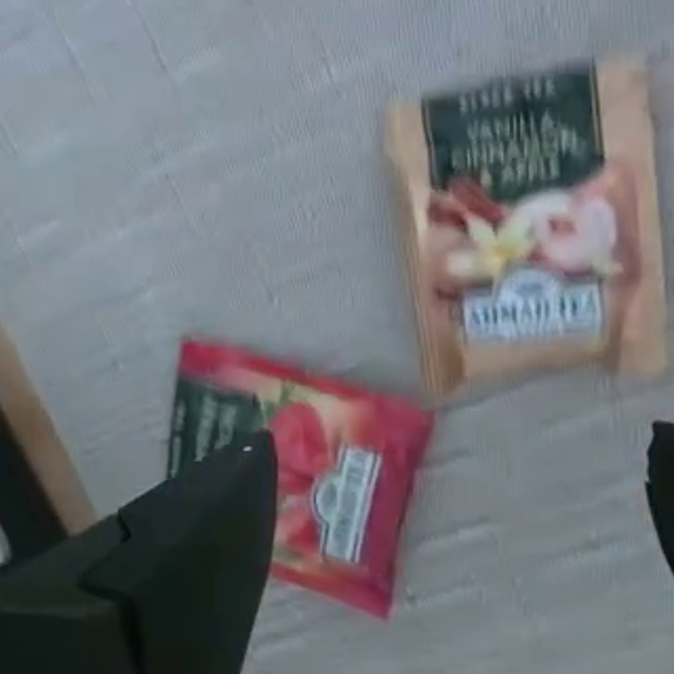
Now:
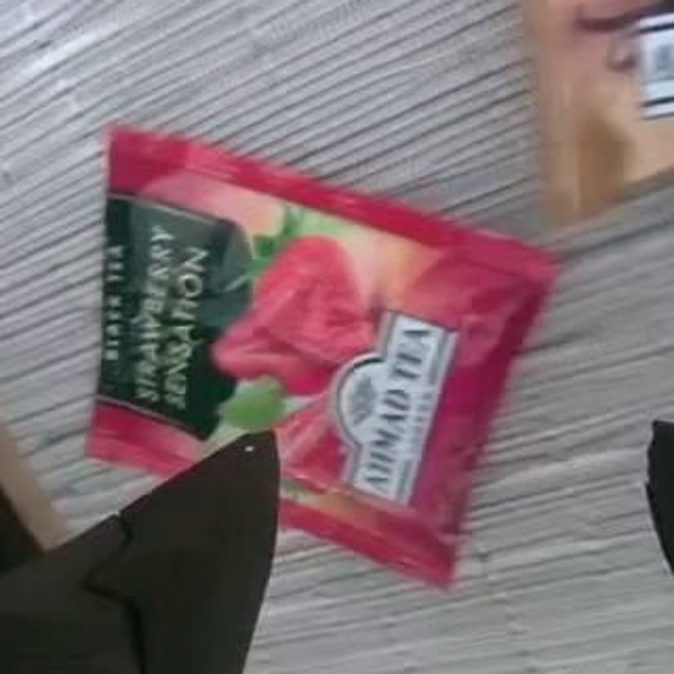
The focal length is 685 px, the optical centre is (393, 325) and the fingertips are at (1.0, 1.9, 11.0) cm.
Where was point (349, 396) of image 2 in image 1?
[321, 495]
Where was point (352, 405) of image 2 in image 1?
[323, 501]
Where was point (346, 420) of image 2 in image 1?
[320, 510]
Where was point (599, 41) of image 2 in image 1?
[445, 304]
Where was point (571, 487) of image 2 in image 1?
[459, 551]
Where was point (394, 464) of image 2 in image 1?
[350, 535]
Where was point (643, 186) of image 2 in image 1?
[473, 377]
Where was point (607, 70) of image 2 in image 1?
[449, 319]
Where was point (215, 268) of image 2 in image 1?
[241, 420]
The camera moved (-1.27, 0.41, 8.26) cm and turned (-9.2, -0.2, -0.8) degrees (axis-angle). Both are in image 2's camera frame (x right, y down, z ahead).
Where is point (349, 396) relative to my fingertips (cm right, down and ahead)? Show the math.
In image 1: (321, 495)
Lens distortion: small
Corrected for the turn = (321, 495) rotated by (9.2, 0.2, 0.8) degrees = (324, 381)
Parallax in x = 324 − 349 = -25 px
Pixels from centre = 324 − 393 = -69 px
Depth = (focal length × move right − pixels from centre × move ahead) / parallax = (685 × (-1.27) − (-69) × 8.26) / (-25) = (-869.95 − (-569.94)) / (-25) = -300.01 / (-25) = 12.0 cm
Right of the camera = (x − centre x) × depth / focal length = (349 − 393) × 12.0 / 685 = -0.8 cm
Down from the camera = (y − centre y) × depth / focal length = (396 − 325) × 12.0 / 685 = 1.2 cm
From the fingertips = (right, down, depth) − fingertips = (-0.8, 1.2, 12.0) − (1.0, 1.9, 11.0) = (-1.8, -0.7, 1.0) cm
If I closed now, would that point be between the fingertips? maybe
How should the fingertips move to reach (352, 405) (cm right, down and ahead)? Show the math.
In image 1: (323, 501)
Lens distortion: small
Corrected for the turn = (323, 501) rotated by (9.2, 0.2, 0.8) degrees = (326, 386)
Parallax in x = 326 − 352 = -26 px
Pixels from centre = 326 − 393 = -67 px
Depth = (focal length × move right − pixels from centre × move ahead) / parallax = (685 × (-1.27) − (-67) × 8.26) / (-26) = (-869.95 − (-553.42)) / (-26) = -316.53 / (-26) = 12.2 cm
Right of the camera = (x − centre x) × depth / focal length = (352 − 393) × 12.2 / 685 = -0.7 cm
Down from the camera = (y − centre y) × depth / focal length = (405 − 325) × 12.2 / 685 = 1.4 cm
From the fingertips = (right, down, depth) − fingertips = (-0.7, 1.4, 12.2) − (1.0, 1.9, 11.0) = (-1.7, -0.5, 1.2) cm
If I closed now, would that point be between the fingertips? maybe
